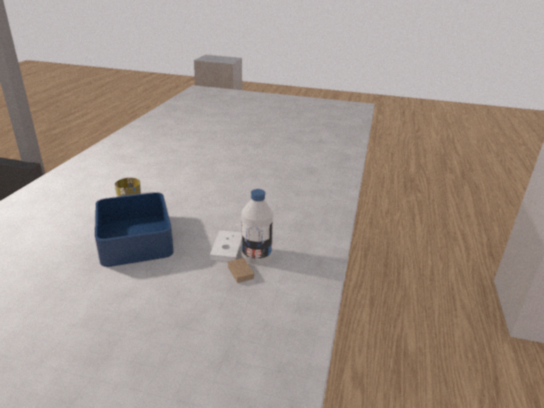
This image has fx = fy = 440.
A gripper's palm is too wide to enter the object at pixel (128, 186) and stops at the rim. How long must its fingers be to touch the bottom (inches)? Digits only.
1.7
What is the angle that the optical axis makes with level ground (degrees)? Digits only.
29
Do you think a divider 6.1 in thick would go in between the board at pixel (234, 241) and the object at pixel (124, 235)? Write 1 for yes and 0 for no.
0
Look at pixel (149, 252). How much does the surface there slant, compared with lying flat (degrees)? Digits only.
90
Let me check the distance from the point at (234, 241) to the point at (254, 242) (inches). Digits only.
3.5
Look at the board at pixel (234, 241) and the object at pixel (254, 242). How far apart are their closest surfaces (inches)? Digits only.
0.3
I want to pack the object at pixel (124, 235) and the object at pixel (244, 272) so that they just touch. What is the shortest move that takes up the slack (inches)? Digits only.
5.1
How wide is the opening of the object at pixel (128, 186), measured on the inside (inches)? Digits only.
2.5
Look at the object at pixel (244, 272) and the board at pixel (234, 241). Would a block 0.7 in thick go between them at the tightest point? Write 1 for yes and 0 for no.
0
